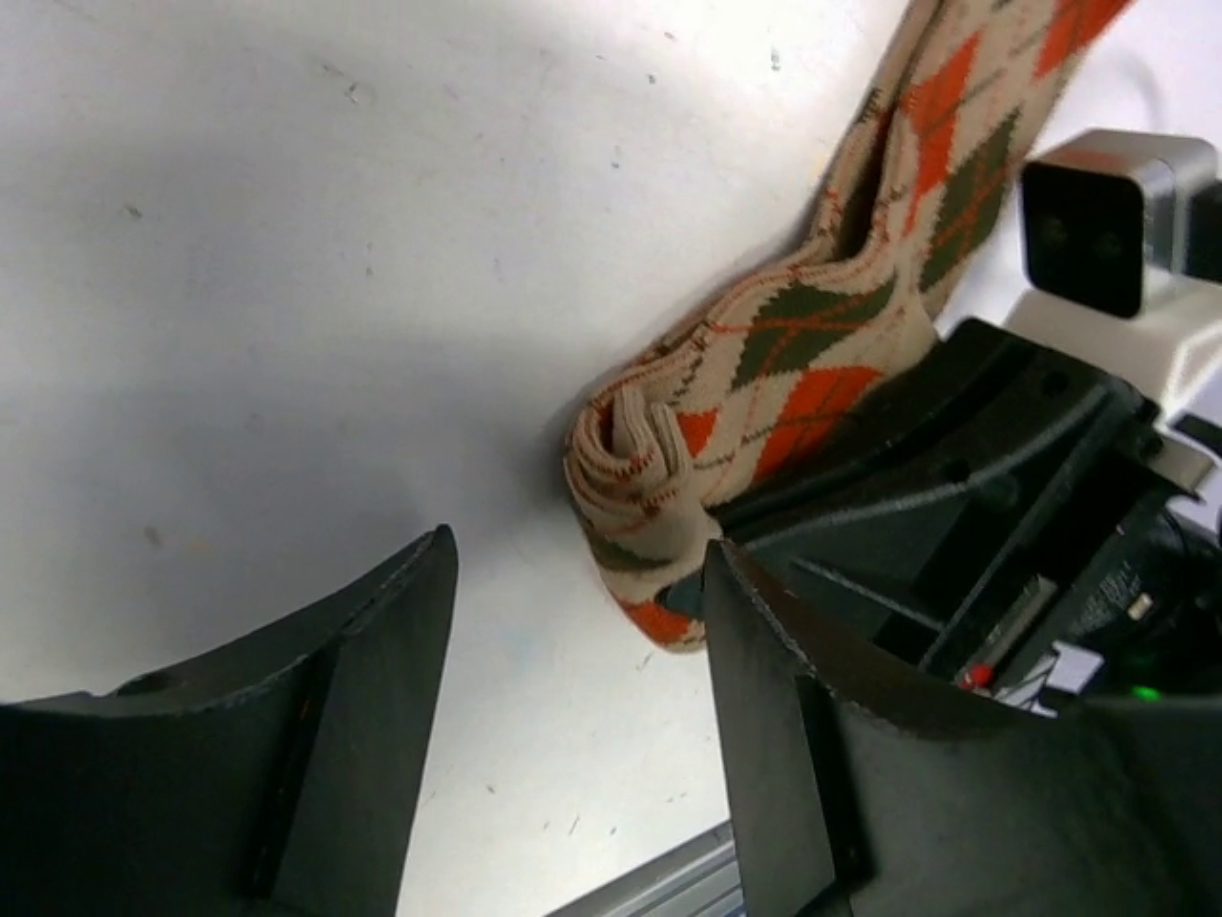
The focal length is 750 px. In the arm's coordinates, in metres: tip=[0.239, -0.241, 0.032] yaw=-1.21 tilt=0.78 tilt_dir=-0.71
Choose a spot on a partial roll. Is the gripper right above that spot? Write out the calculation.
Partial roll: at (650, 469)
Spot straight below the gripper: (506, 497)
Gap right in the picture ≈ 0.024 m
Gap up in the picture ≈ 0.008 m
Picture right, in the arm's axes = (cos(yaw), sin(yaw)) = (cos(-1.21), sin(-1.21)) = (0.353, -0.936)
Picture up, in the arm's axes = (-sin(yaw), cos(yaw)) = (0.936, 0.353)
Move = gap right * picture right + gap up * picture up = 0.024 * (0.353, -0.936) + 0.008 * (0.936, 0.353) = (0.016, -0.020) m
Target = tip + move = (0.239, -0.241) + (0.016, -0.020) = (0.255, -0.261) m
Length of the move = sqrt(0.016^2 + (-0.020)^2) = 0.026 m
Lined up (within 0.02 m)? 0.026 >= 0.02, so no
